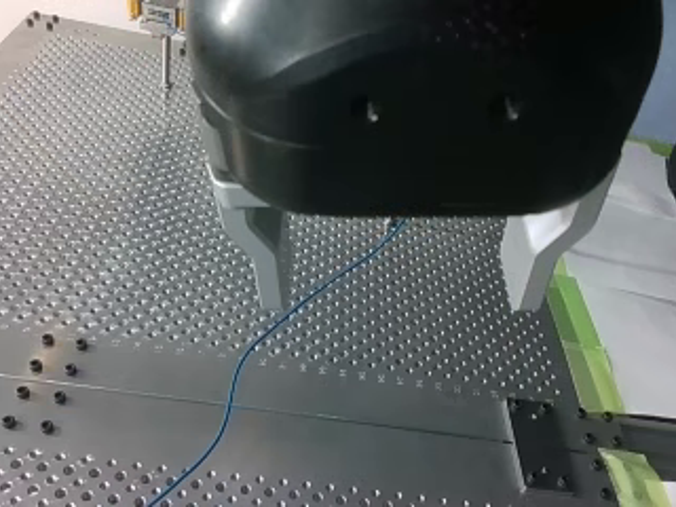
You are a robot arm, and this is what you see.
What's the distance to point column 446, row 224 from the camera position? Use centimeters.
85.9 centimeters or so.
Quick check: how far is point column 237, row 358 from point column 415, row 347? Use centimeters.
approx 18.9 centimeters
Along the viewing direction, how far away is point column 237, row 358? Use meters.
Somewhere near 0.625 meters.
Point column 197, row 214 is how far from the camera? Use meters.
Depth: 0.777 meters.
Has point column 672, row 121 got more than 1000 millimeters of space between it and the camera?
Yes.
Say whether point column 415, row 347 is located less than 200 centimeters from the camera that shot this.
Yes.
